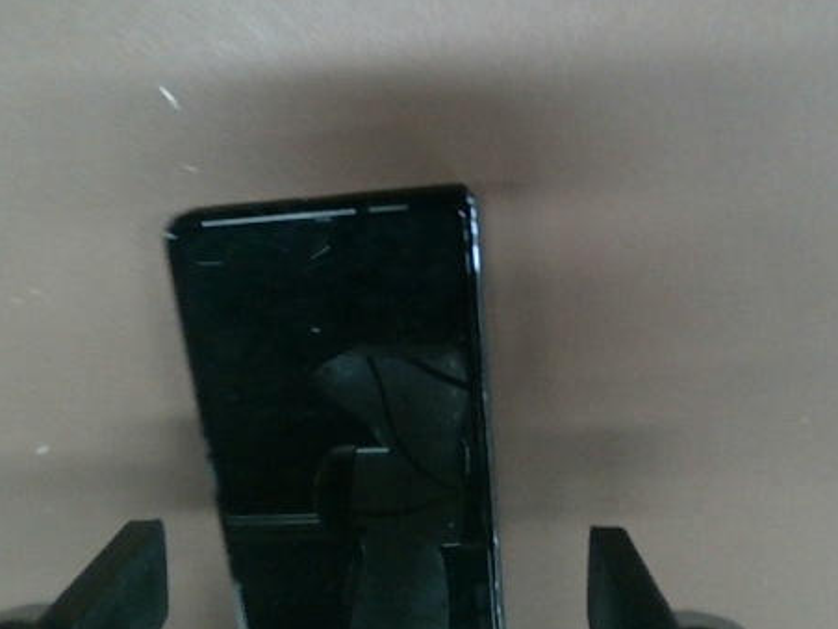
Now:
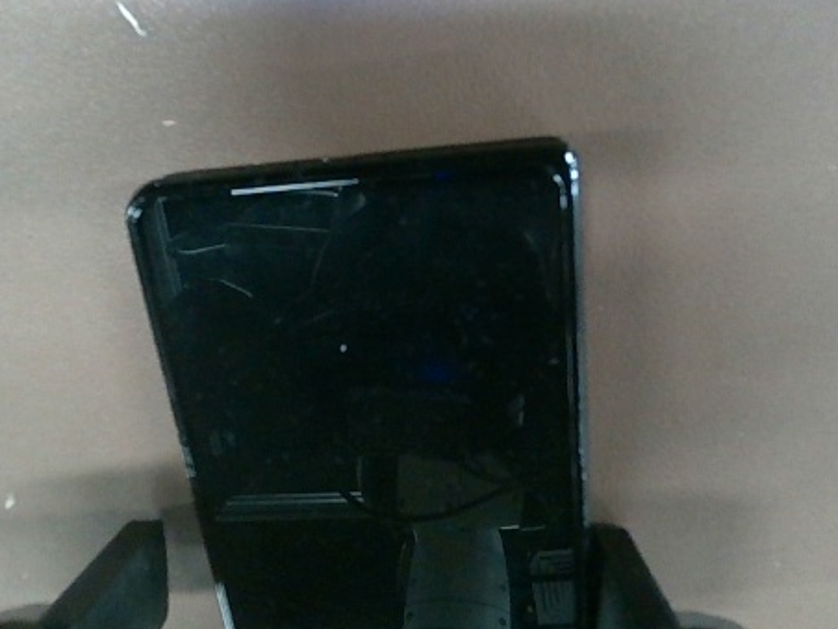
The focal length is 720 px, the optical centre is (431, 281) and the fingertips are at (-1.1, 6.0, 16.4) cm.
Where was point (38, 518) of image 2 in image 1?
[65, 462]
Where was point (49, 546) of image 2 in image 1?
[71, 486]
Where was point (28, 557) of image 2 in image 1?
[52, 496]
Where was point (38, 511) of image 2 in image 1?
[66, 456]
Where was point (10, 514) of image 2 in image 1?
[43, 458]
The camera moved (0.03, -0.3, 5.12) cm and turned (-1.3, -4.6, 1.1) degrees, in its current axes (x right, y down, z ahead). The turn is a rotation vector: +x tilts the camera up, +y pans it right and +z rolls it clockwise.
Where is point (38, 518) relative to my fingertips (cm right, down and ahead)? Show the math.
Same point in image 1: (65, 462)
Lens distortion: small
Corrected for the turn = (65, 462) rotated by (1.3, 4.6, -1.1) degrees = (140, 445)
Parallax in x = 140 − 38 = 102 px
Pixels from centre = 140 − 431 = -291 px
Depth = (focal length × move right − pixels from centre × move ahead) / parallax = (720 × 0.03 − (-291) × 5.12) / 102 = (21.6 − (-1489.92)) / 102 = 1511.52 / 102 = 14.8 cm
Right of the camera = (x − centre x) × depth / focal length = (38 − 431) × 14.8 / 720 = -8.1 cm
Down from the camera = (y − centre y) × depth / focal length = (518 − 281) × 14.8 / 720 = 4.9 cm
From the fingertips = (right, down, depth) − fingertips = (-8.1, 4.9, 14.8) − (-1.1, 6.0, 16.4) = (-7.0, -1.1, -1.6) cm
Would closing now pinch that exact spot? no
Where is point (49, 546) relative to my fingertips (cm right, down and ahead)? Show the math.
Same point in image 1: (71, 486)
Lens distortion: small
Corrected for the turn = (71, 486) rotated by (1.3, 4.6, -1.1) degrees = (146, 468)
Parallax in x = 146 − 49 = 97 px
Pixels from centre = 146 − 431 = -285 px
Depth = (focal length × move right − pixels from centre × move ahead) / parallax = (720 × 0.03 − (-285) × 5.12) / 97 = (21.6 − (-1459.2)) / 97 = 1480.8 / 97 = 15.3 cm
Right of the camera = (x − centre x) × depth / focal length = (49 − 431) × 15.3 / 720 = -8.1 cm
Down from the camera = (y − centre y) × depth / focal length = (546 − 281) × 15.3 / 720 = 5.6 cm
From the fingertips = (right, down, depth) − fingertips = (-8.1, 5.6, 15.3) − (-1.1, 6.0, 16.4) = (-7.0, -0.4, -1.1) cm
Would closing now pinch that exact spot? no
